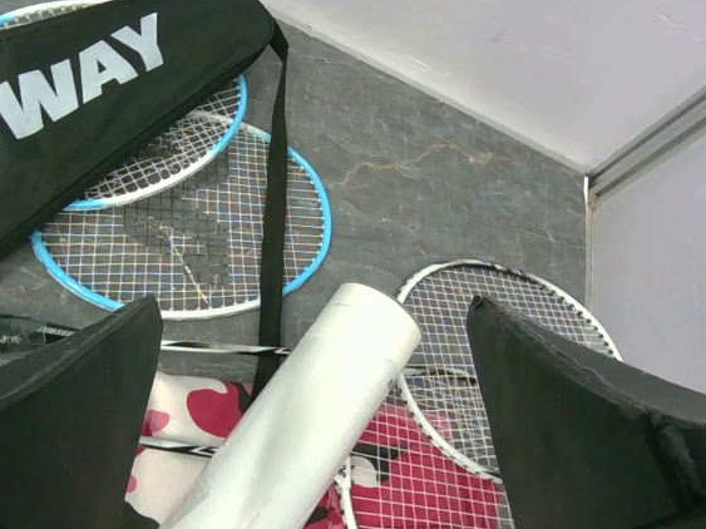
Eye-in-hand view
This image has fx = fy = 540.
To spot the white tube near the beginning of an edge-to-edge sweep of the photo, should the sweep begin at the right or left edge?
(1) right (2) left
(2) left
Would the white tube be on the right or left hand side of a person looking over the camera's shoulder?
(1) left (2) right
(1) left
